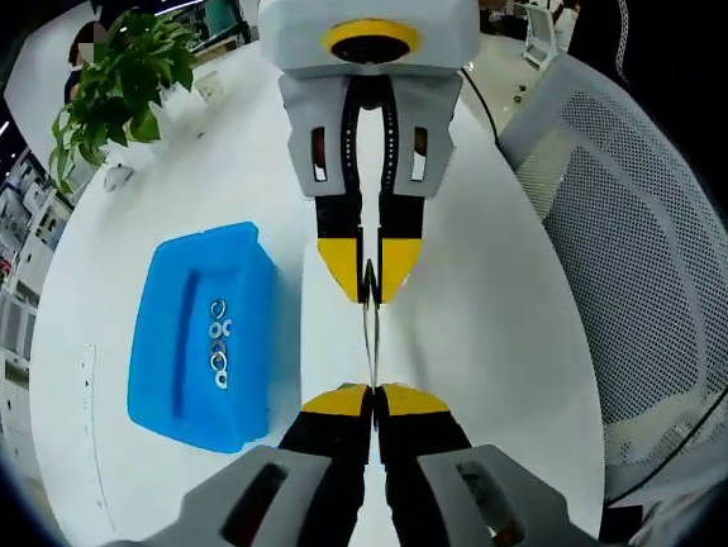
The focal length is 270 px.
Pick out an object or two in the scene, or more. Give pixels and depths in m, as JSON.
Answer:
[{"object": "blue container", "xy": [166, 341], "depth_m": 0.193}]

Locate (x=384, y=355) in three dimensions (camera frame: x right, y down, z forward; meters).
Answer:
(0.014, 0.059, 0.186)

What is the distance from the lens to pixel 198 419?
0.171 meters

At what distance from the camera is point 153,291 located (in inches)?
7.40

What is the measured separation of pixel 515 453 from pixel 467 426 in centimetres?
4.7

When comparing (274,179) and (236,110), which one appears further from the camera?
(236,110)

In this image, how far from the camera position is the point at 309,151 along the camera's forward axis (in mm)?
116

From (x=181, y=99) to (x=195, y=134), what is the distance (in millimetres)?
491

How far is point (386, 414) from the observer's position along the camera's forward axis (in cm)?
8.4

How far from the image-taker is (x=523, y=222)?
220 mm

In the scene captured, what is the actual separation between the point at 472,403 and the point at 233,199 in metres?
0.322

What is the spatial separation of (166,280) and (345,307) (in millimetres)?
176

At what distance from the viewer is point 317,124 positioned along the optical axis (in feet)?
0.361

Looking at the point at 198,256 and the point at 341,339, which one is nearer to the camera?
the point at 341,339

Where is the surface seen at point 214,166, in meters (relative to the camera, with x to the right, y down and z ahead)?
(-0.227, -0.159, 0.335)

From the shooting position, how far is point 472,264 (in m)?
0.209

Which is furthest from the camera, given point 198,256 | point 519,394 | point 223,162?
point 223,162

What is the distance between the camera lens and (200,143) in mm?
388
